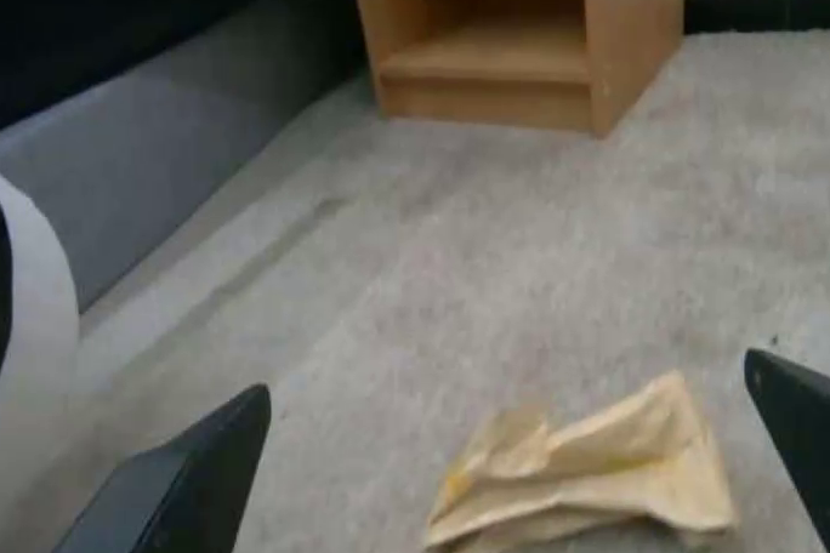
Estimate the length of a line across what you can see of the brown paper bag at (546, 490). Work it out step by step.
Physical size ≈ 17.9 cm
Opposite edges: (430, 518), (717, 451)
Size in pixels = √((717 - 430)² + (518 - 451)²) = 295 px
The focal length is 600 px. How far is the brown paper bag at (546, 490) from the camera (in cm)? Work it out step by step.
Depth = focal length × physical size / size in pixels = 600 × 17.9 / 295 = 36.4 cm
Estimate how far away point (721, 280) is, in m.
0.536
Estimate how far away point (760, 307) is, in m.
0.500
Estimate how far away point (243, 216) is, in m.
0.851
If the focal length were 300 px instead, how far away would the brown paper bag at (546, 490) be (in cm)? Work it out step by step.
Depth = focal length × physical size / size in pixels = 300 × 17.9 / 295 = 18.2 cm
